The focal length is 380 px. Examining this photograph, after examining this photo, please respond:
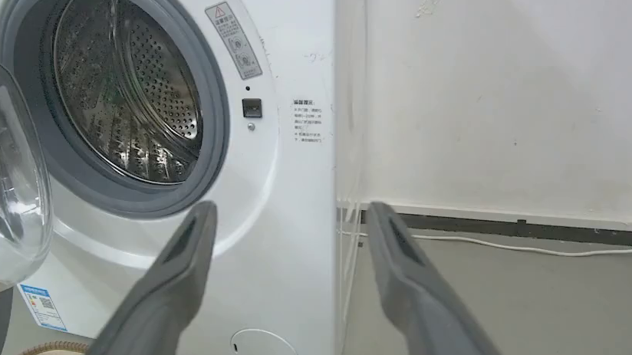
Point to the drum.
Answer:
(123,87)

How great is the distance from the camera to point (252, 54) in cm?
39.3

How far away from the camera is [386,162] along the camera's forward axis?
37.53 inches

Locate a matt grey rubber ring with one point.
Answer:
(219, 149)

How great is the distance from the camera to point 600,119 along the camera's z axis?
0.83m

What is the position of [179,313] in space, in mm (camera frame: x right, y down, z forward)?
(-31, 31, 81)

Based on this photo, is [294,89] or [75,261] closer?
[294,89]

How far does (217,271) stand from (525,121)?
2.391 feet

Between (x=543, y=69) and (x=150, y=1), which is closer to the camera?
(x=150, y=1)

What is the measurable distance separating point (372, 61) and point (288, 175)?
1.718 feet

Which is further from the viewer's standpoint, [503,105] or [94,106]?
[503,105]

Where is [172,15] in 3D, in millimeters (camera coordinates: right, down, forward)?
(-153, -172, 391)

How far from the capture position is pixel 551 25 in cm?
77.5

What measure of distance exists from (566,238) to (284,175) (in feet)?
2.73

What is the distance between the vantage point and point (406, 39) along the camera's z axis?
32.65 inches

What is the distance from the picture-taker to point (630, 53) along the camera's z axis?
772 mm

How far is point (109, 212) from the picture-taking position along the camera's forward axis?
538 mm

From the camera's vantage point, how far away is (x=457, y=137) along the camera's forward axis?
0.90 m

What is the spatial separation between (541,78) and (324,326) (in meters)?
0.68
